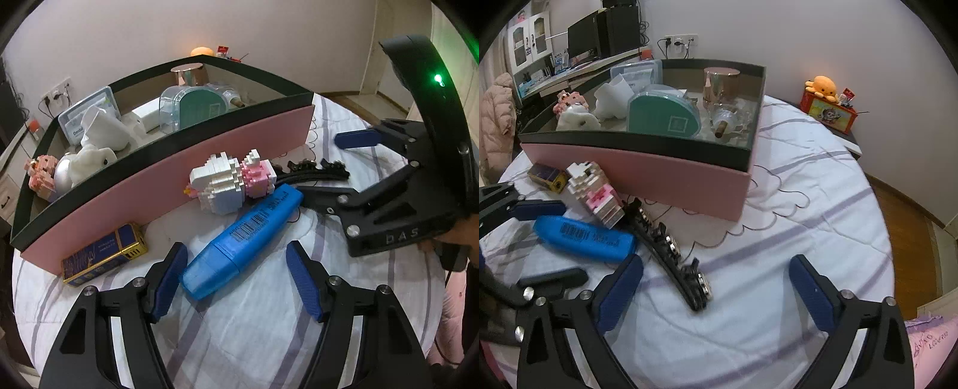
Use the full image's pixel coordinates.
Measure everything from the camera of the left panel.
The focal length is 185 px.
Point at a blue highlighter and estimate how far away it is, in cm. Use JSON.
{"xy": [244, 239], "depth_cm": 10.8}
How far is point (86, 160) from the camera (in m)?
0.105
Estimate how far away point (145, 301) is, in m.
0.065
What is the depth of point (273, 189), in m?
0.127
